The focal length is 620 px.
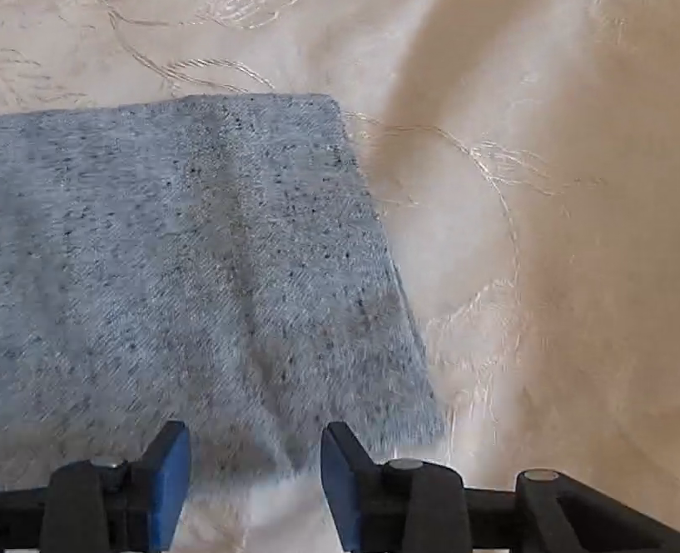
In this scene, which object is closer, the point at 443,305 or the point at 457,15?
the point at 443,305

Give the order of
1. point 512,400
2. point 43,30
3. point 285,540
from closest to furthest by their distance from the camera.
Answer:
point 285,540, point 512,400, point 43,30

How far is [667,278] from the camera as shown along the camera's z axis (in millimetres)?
175

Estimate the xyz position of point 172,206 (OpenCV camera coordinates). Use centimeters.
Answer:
(-4.8, -2.1, 17.5)

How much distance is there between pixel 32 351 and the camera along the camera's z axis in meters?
0.15

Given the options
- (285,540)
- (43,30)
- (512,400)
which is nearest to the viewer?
(285,540)

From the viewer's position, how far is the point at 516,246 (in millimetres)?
182

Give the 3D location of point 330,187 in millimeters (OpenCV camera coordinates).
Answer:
(-3, -26, 184)

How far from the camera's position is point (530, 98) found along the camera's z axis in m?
0.20

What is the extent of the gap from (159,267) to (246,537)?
0.253ft

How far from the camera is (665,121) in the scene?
0.19 metres

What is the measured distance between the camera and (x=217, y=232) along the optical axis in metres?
0.17

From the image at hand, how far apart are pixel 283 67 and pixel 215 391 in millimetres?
113

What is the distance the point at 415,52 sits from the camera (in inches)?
8.34

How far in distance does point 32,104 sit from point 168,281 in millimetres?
80

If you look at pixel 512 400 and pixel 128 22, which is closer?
pixel 512 400

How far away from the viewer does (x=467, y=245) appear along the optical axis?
181 mm

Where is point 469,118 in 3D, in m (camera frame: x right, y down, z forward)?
(0.044, -0.052, 0.200)

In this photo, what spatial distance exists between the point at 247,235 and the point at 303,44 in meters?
0.08

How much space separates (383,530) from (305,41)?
171mm

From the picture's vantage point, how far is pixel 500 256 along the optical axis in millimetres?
180

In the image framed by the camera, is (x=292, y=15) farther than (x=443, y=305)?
Yes

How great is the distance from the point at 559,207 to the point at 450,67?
0.06 meters
